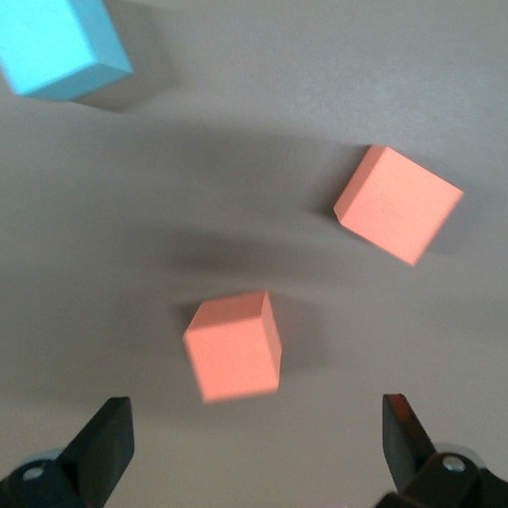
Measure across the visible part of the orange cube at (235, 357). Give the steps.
Real size ≈ 8.1 cm
Edges: (223, 298), (243, 396)
Apparent size = √((243 − 223)² + (396 − 298)²) = 100 px
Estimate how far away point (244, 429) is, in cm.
40.6
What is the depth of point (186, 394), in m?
0.398
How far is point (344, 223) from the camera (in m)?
0.289
